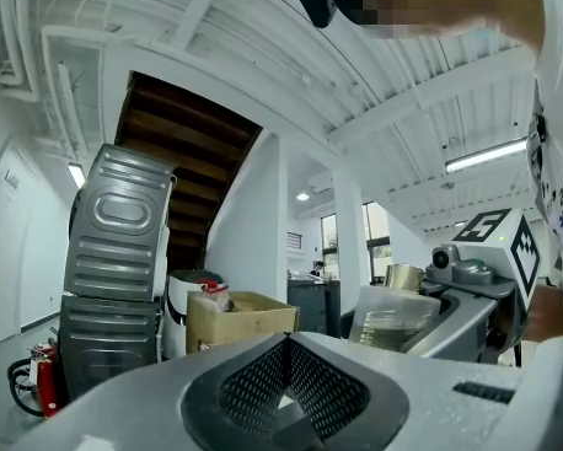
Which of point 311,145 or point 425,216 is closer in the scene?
point 311,145

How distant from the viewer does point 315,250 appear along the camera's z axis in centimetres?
468.2

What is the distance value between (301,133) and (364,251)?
4.418ft

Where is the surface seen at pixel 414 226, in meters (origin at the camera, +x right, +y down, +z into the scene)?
(3.678, -0.040, 4.443)

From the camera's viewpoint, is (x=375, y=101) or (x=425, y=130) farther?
(x=425, y=130)

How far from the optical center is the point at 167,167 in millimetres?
1052

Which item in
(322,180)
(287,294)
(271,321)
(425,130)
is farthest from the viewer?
(322,180)

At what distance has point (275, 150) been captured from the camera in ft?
5.688

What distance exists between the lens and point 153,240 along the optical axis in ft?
3.021

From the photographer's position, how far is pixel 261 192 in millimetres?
1770

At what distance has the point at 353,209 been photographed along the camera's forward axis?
1.916 m

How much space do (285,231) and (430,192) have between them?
9.736ft

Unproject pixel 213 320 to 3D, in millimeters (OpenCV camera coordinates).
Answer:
(-327, 439, 781)

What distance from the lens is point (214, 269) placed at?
228.7cm

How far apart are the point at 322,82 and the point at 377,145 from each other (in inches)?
43.89

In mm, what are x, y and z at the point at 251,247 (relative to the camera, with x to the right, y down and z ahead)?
(-280, 202, 1696)

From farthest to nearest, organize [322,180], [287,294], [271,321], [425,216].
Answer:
[425,216] > [322,180] > [287,294] > [271,321]

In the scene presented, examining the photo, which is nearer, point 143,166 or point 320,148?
point 143,166

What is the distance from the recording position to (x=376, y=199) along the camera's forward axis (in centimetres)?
290.0

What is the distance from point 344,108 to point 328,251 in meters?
3.512

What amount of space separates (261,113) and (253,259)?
127.0 centimetres

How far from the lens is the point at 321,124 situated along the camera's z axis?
1879mm

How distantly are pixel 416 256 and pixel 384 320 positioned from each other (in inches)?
246.47
